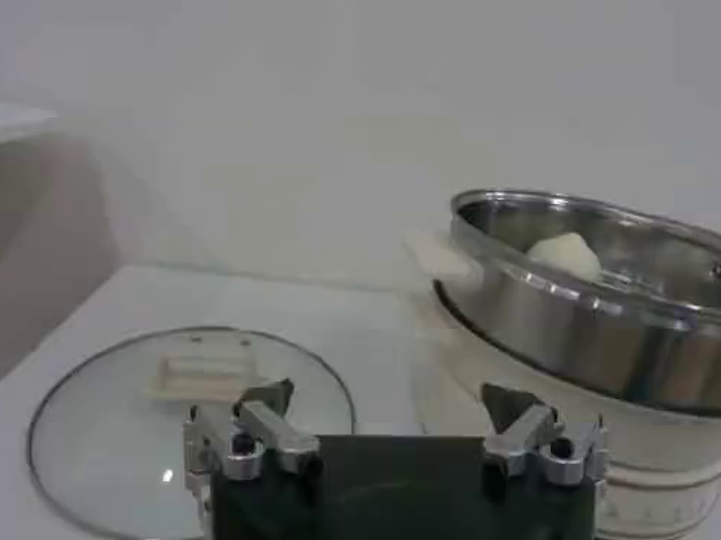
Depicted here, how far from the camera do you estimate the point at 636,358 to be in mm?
294

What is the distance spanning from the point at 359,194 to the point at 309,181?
73 millimetres

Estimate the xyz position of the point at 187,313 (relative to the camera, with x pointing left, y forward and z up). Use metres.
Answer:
(0.223, 0.624, -0.056)

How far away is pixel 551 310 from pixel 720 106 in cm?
55.2

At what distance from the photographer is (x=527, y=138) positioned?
25.90 inches

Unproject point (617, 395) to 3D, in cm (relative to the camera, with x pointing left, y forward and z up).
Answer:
(-16.6, 30.9, -8.1)

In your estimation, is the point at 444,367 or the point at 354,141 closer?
the point at 444,367

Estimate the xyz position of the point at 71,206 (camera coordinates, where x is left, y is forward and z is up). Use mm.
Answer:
(420, 704, 93)

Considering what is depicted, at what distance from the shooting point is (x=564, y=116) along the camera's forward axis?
0.646m

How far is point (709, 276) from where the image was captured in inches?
18.28

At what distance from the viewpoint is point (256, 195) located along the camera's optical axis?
0.694 meters

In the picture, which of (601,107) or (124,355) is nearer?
(124,355)

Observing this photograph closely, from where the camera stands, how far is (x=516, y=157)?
0.669 meters

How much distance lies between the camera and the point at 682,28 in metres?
0.604

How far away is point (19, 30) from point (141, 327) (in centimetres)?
40.3

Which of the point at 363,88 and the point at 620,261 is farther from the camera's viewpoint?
the point at 363,88

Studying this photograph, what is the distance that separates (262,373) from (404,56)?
426 millimetres

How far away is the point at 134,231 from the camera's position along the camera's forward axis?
719mm

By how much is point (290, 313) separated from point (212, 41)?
0.361m

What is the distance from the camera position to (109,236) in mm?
724

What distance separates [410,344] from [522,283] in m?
0.320

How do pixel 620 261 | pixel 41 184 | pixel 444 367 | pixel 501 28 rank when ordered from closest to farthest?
pixel 444 367, pixel 620 261, pixel 501 28, pixel 41 184

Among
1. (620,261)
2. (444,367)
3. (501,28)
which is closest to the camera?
(444,367)
